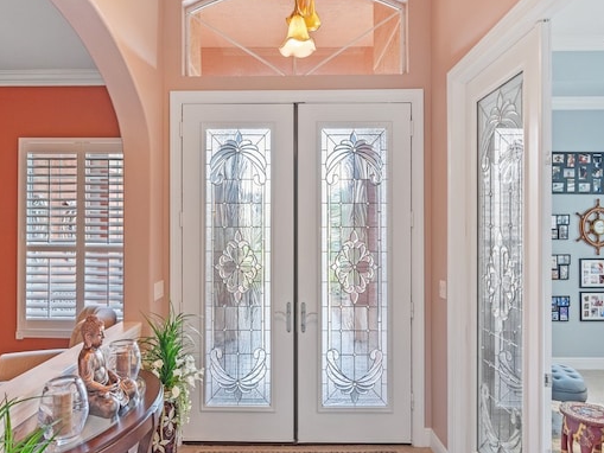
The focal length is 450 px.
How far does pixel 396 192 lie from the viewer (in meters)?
3.24

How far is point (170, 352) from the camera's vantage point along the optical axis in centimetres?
265

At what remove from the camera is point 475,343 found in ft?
8.87

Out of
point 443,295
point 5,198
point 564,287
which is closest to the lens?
point 443,295

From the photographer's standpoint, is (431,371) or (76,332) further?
(431,371)

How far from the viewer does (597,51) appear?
417cm

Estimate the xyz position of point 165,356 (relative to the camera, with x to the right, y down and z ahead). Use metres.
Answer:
(-0.81, 0.76, 2.65)

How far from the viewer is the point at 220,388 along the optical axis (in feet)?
10.7

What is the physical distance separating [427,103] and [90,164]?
9.74 ft

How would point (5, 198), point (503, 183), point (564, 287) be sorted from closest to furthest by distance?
point (503, 183), point (5, 198), point (564, 287)

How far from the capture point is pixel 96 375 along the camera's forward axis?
1741mm

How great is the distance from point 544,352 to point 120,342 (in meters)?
1.83

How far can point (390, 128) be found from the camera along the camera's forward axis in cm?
324

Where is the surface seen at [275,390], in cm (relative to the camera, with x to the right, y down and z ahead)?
(-19, 116, 322)

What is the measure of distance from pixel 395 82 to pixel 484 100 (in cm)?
82

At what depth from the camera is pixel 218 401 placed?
10.6 ft

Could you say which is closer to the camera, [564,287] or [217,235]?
[217,235]

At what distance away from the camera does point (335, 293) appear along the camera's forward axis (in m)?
3.25

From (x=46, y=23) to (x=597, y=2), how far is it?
3.91 meters

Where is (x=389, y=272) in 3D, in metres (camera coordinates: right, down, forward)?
(0.62, 0.32, 3.25)

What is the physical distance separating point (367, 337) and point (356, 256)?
0.58 m

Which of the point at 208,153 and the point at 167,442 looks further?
the point at 208,153

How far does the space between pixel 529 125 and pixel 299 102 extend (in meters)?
1.63
